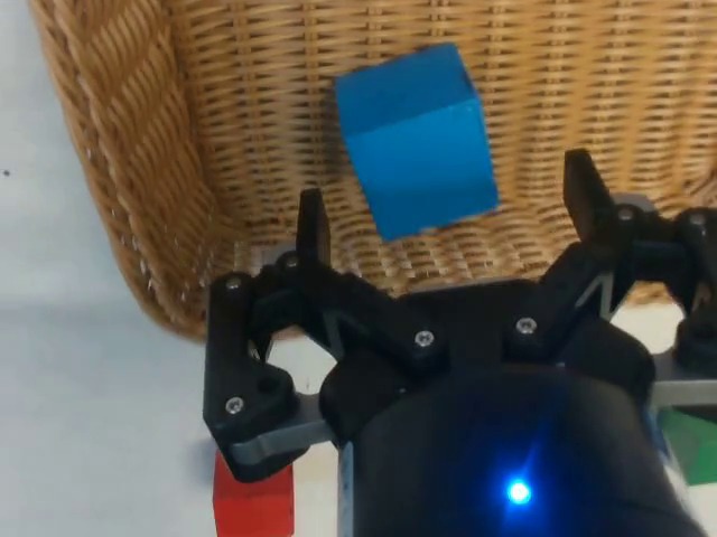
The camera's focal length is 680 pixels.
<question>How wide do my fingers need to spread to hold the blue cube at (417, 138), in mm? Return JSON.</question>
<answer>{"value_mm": 49}</answer>
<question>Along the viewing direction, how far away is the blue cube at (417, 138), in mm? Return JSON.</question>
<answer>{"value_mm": 241}</answer>
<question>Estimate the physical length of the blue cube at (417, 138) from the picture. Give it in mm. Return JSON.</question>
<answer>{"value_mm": 68}</answer>
